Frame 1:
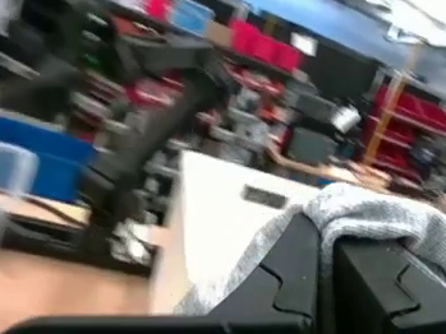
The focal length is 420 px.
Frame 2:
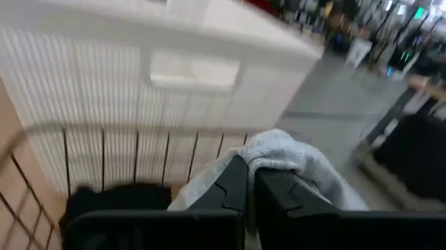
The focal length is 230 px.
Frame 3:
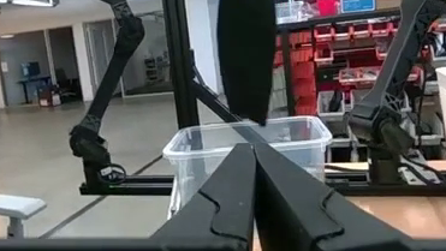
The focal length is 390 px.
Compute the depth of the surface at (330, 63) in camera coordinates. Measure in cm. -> 233.8
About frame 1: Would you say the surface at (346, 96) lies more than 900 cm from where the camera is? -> no
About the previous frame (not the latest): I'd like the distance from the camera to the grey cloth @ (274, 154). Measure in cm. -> 9.3
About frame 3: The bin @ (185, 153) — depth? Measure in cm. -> 58.0
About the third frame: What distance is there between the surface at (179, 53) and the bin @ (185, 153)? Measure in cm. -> 24.8
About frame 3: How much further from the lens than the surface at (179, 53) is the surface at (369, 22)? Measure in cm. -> 149.5
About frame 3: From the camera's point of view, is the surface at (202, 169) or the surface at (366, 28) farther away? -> surface at (366, 28)
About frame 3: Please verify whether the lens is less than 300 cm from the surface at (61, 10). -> no
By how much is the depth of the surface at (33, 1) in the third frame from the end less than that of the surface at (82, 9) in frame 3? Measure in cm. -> 488.1
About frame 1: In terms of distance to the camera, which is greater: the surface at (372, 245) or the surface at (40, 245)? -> surface at (40, 245)
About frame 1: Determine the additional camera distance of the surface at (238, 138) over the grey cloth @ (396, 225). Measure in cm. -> 225.9
